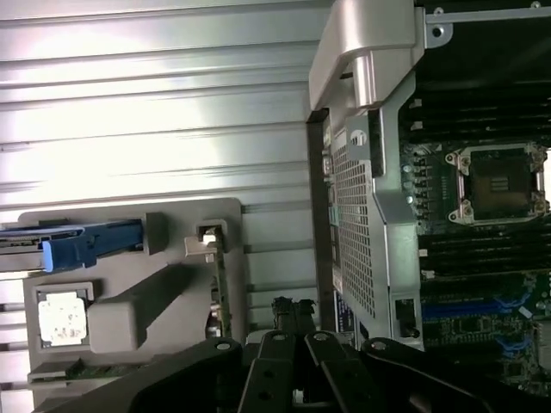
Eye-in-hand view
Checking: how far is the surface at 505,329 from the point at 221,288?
11.0 inches

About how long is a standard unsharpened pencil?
A standard unsharpened pencil is about 19 centimetres long.

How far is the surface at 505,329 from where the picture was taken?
12.8 inches

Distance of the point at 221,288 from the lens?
10.2 inches

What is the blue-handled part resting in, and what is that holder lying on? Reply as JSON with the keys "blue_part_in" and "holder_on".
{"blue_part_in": "grey tray", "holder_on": "ridged metal surface"}

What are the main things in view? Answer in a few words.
open computer chassis, circuit board, grey parts tray, ridged metal surface, black gripper

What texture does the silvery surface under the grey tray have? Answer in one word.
Ridged

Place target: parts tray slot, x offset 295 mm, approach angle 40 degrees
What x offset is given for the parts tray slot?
The x offset for the parts tray slot is 295 mm.

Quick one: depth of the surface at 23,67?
13.1 inches

